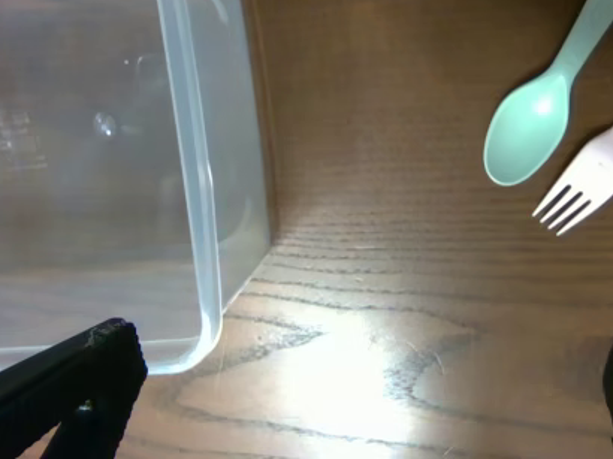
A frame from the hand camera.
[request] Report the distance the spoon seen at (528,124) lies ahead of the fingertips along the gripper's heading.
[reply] Around 15.2 cm.
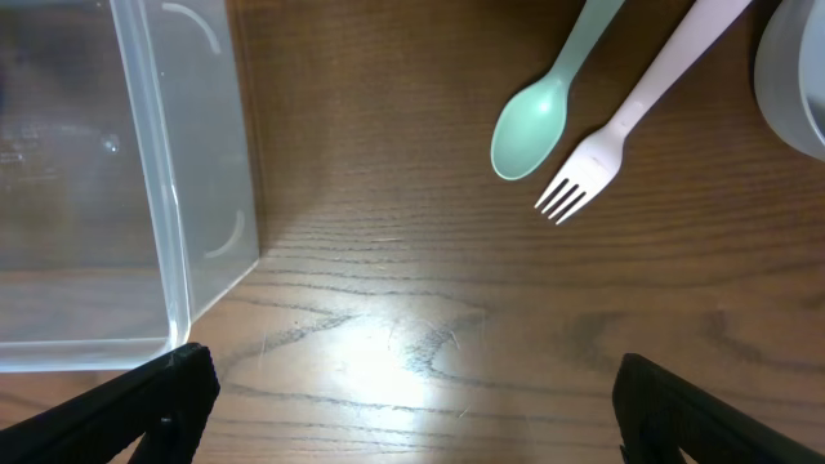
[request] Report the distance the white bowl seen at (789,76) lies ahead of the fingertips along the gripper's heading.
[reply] Around 12.7 cm.
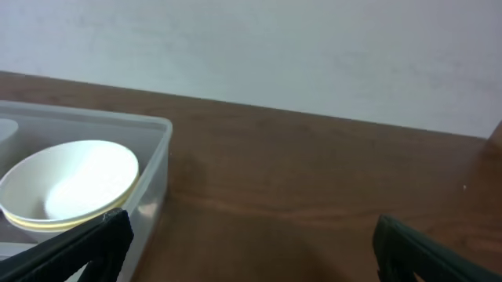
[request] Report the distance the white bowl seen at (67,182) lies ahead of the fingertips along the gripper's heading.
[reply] Around 15.3 cm.
